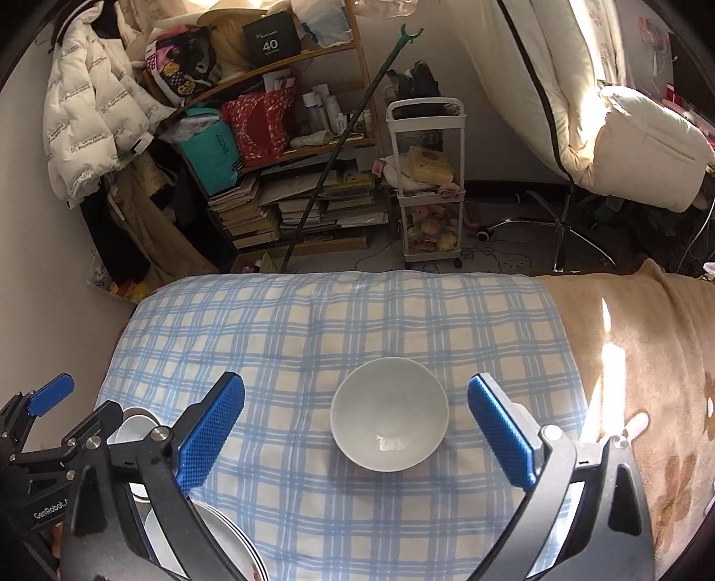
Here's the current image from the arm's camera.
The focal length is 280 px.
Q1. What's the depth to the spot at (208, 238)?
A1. roughly 106.0 cm

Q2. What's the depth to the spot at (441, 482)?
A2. roughly 21.8 cm

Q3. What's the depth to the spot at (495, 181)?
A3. roughly 105.7 cm

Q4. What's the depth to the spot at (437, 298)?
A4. roughly 36.1 cm

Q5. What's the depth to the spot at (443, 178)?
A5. roughly 66.6 cm

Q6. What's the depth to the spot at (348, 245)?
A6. roughly 104.5 cm

